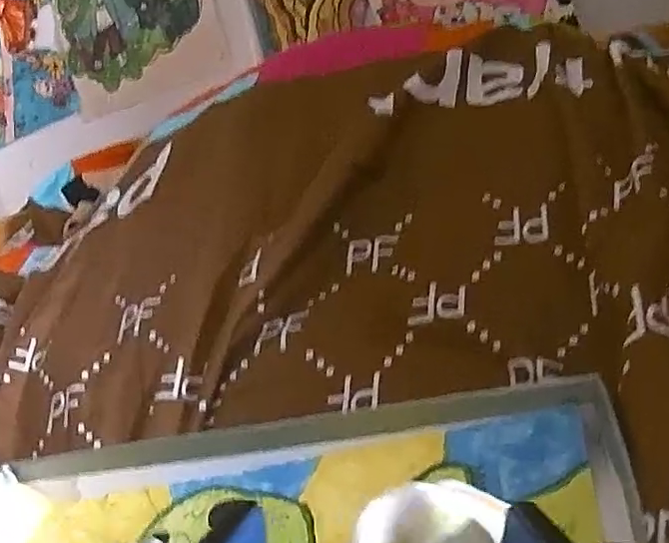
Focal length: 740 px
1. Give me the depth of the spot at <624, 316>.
Somewhere near 32.8 centimeters.
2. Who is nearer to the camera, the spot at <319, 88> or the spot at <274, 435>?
The closer one is the spot at <274, 435>.
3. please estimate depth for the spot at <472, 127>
51.0 centimeters, roughly.
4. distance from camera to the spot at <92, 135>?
The camera is 112.0 centimeters from the spot at <92, 135>.
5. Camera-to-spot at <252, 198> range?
It's roughly 53.7 centimeters from the lens.
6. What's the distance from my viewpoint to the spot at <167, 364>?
About 46.3 centimeters.
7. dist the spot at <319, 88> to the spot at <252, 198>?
approx 12.6 centimeters
